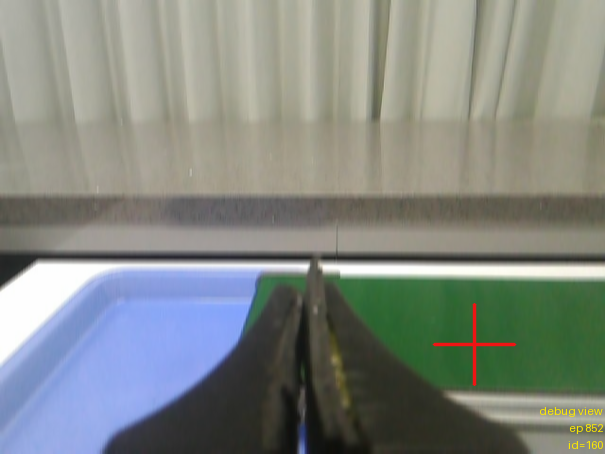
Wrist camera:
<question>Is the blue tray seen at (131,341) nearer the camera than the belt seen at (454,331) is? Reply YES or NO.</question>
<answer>NO</answer>
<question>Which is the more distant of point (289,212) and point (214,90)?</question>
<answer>I think point (214,90).</answer>
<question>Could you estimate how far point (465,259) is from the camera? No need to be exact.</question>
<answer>About 62 centimetres.</answer>
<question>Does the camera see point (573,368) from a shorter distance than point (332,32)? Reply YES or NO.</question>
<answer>YES</answer>
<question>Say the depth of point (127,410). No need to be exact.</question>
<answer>About 37 centimetres from the camera.</answer>
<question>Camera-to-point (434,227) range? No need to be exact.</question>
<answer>I'd estimate 61 centimetres.</answer>
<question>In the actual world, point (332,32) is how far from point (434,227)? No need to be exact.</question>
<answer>68 centimetres or so.</answer>
